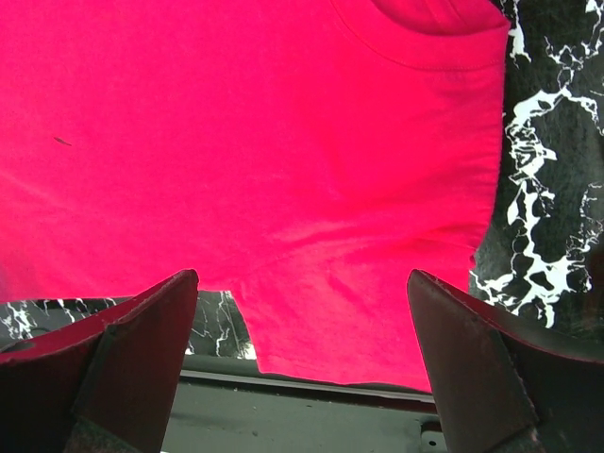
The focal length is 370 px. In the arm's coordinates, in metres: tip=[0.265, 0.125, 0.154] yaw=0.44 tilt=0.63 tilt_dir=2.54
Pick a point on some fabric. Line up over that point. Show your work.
Fabric: pixel (298, 151)
Where the gripper would land: (368, 198)
Error right in the image ≈ -0.053 m
Error up in the image ≈ 0.033 m
Image right, in the arm's axes = (cos(yaw), sin(yaw)) = (cos(0.44), sin(0.44)) = (0.905, 0.426)
Image up, in the arm's axes = (-sin(yaw), cos(yaw)) = (-0.426, 0.905)
Move = error right × image right + error up × image up = -0.053 × (0.905, 0.426) + 0.033 × (-0.426, 0.905) = (-0.062, 0.007) m
Target = tip + move = (0.265, 0.125) + (-0.062, 0.007) = (0.203, 0.132) m
Distance to move = √((-0.062)² + 0.007²) = 0.062 m
Lined up to begin with (within 0.02 m)? 0.062 ≥ 0.02, so no
